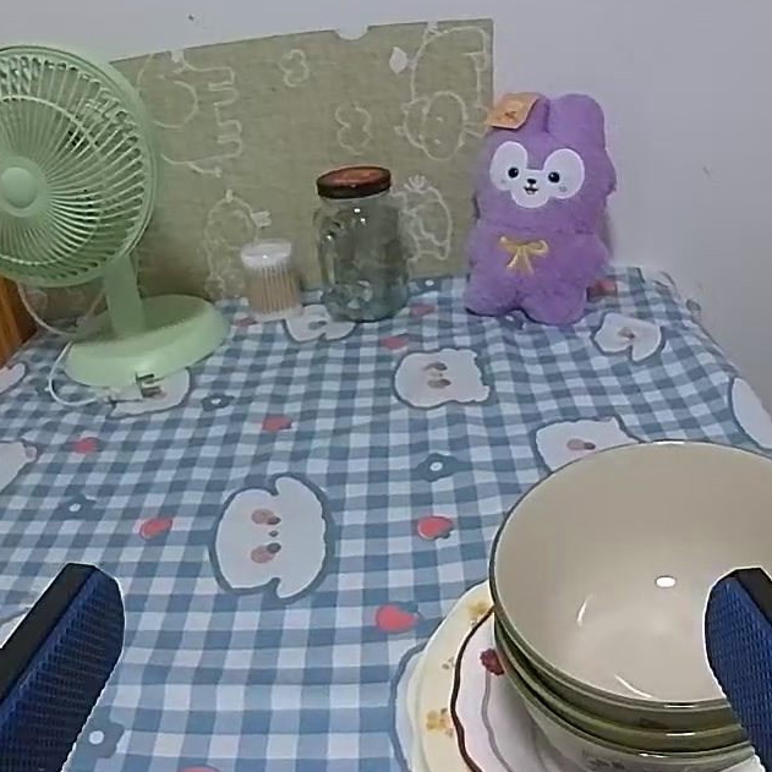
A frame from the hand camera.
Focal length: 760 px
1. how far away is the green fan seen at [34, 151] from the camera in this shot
It's roughly 51.6cm from the lens.
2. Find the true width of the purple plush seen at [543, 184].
It measures about 12.2cm.
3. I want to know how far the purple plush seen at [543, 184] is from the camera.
67.3cm or so.
